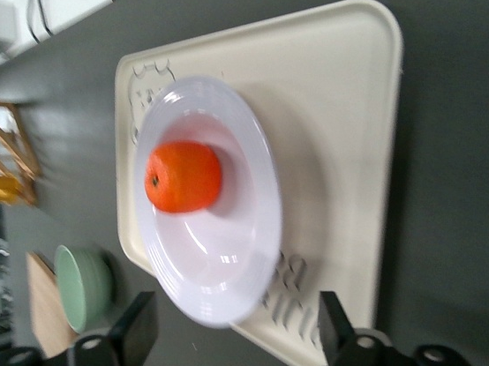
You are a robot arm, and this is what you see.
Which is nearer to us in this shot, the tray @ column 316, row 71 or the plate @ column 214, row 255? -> The tray.
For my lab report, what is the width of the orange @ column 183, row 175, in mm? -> 67mm.
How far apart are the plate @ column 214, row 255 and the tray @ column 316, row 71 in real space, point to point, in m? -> 0.203m.
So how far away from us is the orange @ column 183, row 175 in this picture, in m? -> 0.286m.
